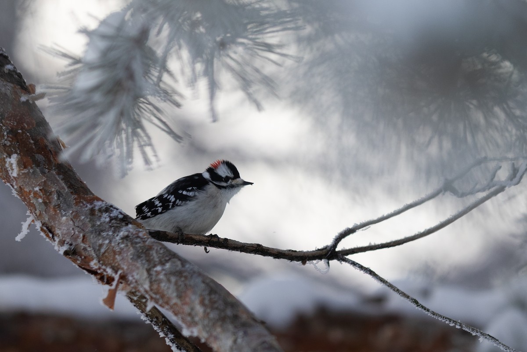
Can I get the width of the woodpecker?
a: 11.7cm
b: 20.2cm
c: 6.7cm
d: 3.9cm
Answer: c
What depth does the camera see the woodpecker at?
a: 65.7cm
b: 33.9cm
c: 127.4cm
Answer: a
